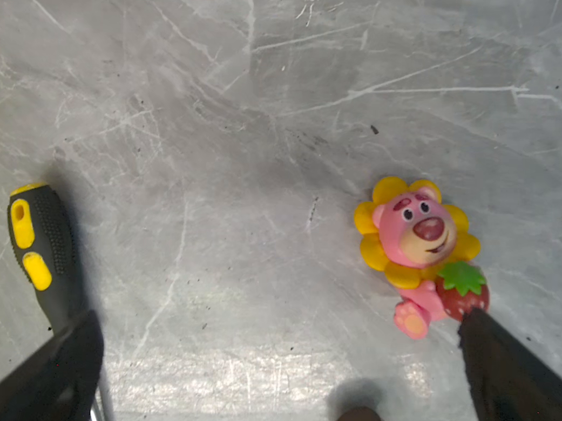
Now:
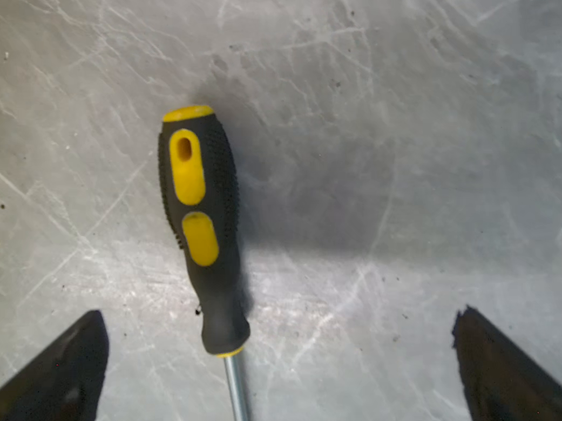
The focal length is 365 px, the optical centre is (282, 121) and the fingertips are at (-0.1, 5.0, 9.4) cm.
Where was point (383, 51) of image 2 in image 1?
[165, 122]
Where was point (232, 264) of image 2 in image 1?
[67, 287]
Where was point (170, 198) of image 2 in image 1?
[15, 247]
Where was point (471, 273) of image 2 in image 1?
[250, 266]
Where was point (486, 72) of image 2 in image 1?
[235, 123]
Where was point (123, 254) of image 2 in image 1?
[5, 298]
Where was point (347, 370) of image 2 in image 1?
[171, 357]
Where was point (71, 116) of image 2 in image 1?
out of view
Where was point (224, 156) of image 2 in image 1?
[50, 213]
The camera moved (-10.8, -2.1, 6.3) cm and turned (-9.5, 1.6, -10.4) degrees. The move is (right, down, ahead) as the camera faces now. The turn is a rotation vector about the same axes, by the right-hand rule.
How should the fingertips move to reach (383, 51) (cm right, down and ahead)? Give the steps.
Same point in image 1: (165, 122)
Lens distortion: small
Corrected for the turn = (165, 122) rotated by (9.5, -1.6, 10.4) degrees = (159, 38)
Shift in x = 159 − 383 = -224 px
Pixels from centre = 159 − 282 = -123 px
Depth = (focal length × move right − pixels from centre × move ahead) ÷ shift = (365 × (-10.8) − (-123) × 6.3) ÷ (-224) = (-3942 − (-774.9)) ÷ (-224) = -3167.1 ÷ (-224) = 14.1 cm
Right of the camera ≈ 3.9 cm
Down from the camera ≈ -2.5 cm
Offset = (right, down, depth) − fingertips = (3.9, -2.5, 14.1) − (-0.1, 5.0, 9.4) = (4.0, -7.5, 4.7) cm
Is that point where the fingertips would close? no
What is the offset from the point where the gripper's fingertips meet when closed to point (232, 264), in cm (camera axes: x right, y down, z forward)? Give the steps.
Same point in image 1: (67, 287)
Lens distortion: small
Corrected for the turn = (67, 287) rotated by (9.5, -1.6, 10.4) degrees = (44, 181)
Shift in x = 44 − 232 = -188 px
Pixels from centre = 44 − 282 = -238 px
Depth = (focal length × move right − pixels from centre × move ahead) ÷ shift = (365 × (-10.8) − (-238) × 6.3) ÷ (-188) = (-3942 − (-1499.4)) ÷ (-188) = -2442.6 ÷ (-188) = 13.0 cm
Right of the camera ≈ -1.8 cm
Down from the camera ≈ 4.8 cm
Offset = (right, down, depth) − fingertips = (-1.8, 4.8, 13.0) − (-0.1, 5.0, 9.4) = (-1.7, -0.2, 3.6) cm
Is that point where the fingertips would close? no
